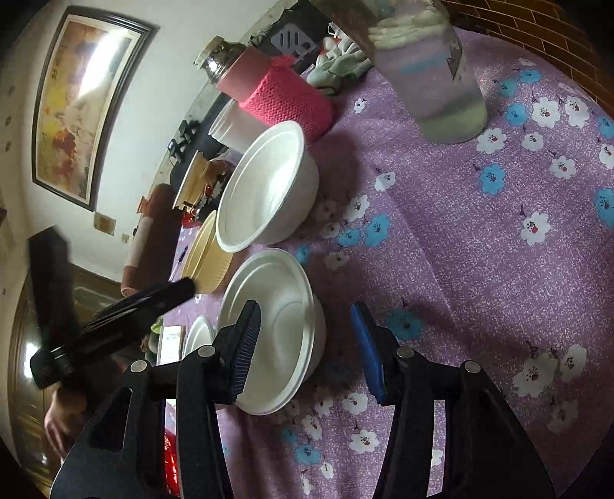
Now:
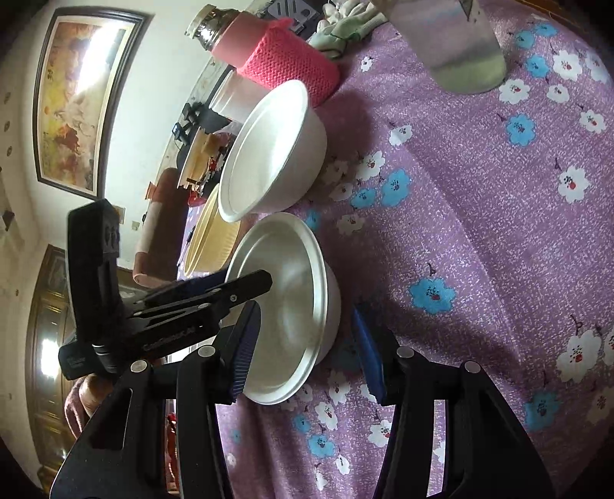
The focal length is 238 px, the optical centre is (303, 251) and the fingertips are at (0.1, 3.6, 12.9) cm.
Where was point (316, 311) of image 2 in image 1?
[305, 333]
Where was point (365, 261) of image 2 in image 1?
[348, 293]
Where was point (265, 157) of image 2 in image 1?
[261, 191]
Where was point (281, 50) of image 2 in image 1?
[281, 89]
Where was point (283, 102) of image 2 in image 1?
[281, 142]
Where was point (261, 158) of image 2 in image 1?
[258, 191]
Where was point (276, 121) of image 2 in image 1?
[274, 159]
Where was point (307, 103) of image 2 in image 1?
[303, 146]
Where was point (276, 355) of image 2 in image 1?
[267, 373]
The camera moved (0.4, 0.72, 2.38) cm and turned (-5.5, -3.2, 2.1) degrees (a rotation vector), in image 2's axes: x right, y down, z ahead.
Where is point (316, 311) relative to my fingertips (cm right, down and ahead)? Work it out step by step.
In image 1: (305, 333)
Lens distortion: small
Corrected for the turn = (305, 333) rotated by (5.5, 3.2, -2.1) degrees = (321, 308)
Disparity in x = 321 − 316 = 5 px, too small to triangulate
Depth by eye ≈ 11.8 cm
Right of the camera = (x − centre x) × depth / focal length = (316 − 303) × 11.8 / 238 = 0.6 cm
Down from the camera = (y − centre y) × depth / focal length = (311 − 251) × 11.8 / 238 = 3.0 cm
Offset = (right, down, depth) − fingertips = (0.6, 3.0, 11.8) − (0.1, 3.6, 12.9) = (0.5, -0.6, -1.1) cm
Between the fingers? yes
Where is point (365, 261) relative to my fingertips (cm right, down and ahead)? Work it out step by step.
In image 1: (348, 293)
Lens distortion: small
Corrected for the turn = (348, 293) rotated by (5.5, 3.2, -2.1) degrees = (362, 268)
Disparity in y = 268 − 261 = 7 px, too small to triangulate
Depth by eye ≈ 14.9 cm
Right of the camera = (x − centre x) × depth / focal length = (365 − 303) × 14.9 / 238 = 3.9 cm
Down from the camera = (y − centre y) × depth / focal length = (261 − 251) × 14.9 / 238 = 0.6 cm
Offset = (right, down, depth) − fingertips = (3.9, 0.6, 14.9) − (0.1, 3.6, 12.9) = (3.8, -3.0, 2.0) cm
Between the fingers? no
